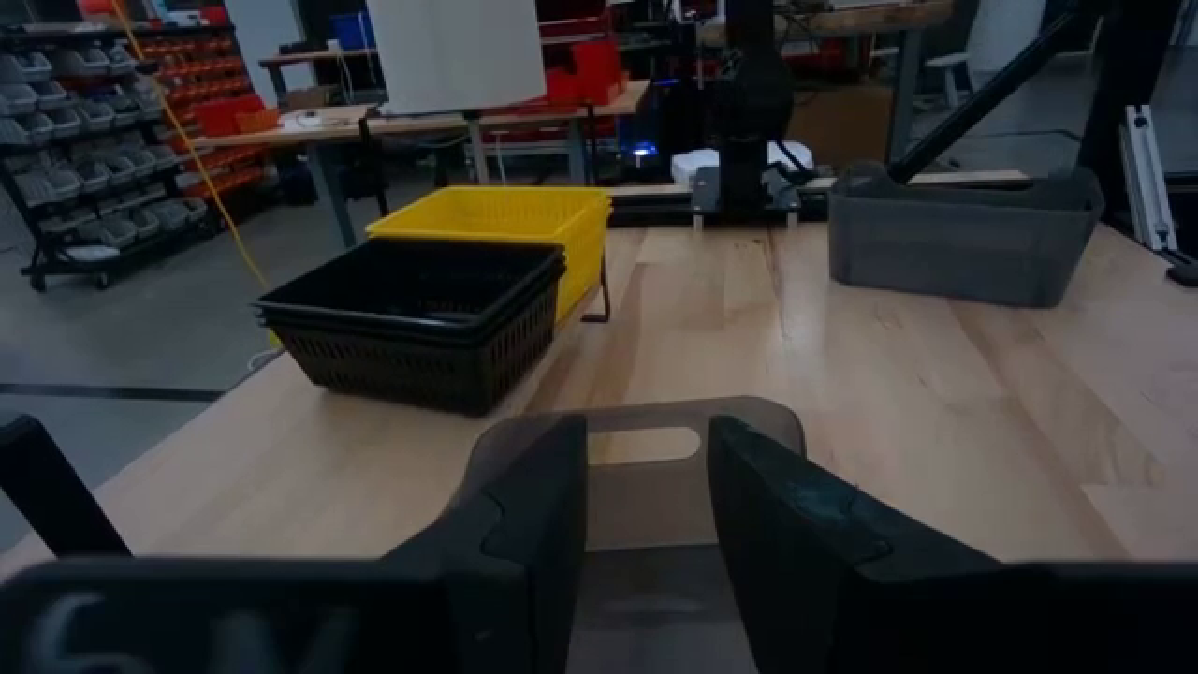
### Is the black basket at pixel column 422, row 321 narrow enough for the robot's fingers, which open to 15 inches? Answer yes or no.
yes

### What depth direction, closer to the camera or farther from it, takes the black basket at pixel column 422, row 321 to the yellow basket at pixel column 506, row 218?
farther

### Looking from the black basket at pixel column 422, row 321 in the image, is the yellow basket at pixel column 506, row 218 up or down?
up

